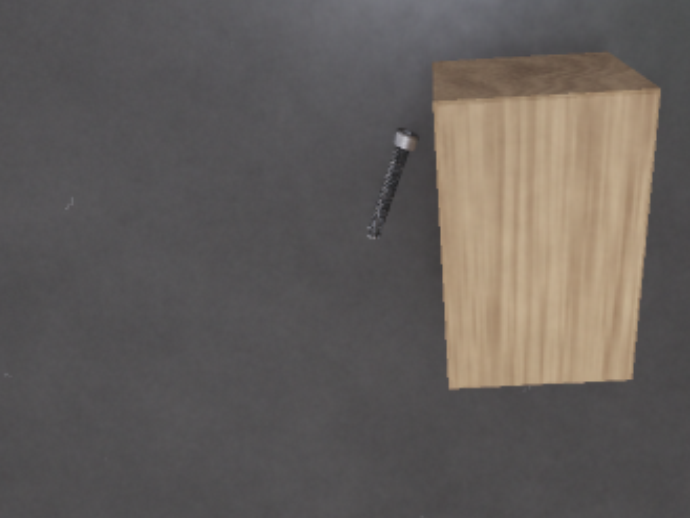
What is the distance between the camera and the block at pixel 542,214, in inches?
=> 8.4 in
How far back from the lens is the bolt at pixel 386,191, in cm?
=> 28.5 cm
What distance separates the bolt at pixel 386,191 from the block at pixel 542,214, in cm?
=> 8.3 cm
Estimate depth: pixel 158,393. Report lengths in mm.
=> 342 mm
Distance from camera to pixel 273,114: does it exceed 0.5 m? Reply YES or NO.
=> NO
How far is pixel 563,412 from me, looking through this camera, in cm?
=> 32.3 cm
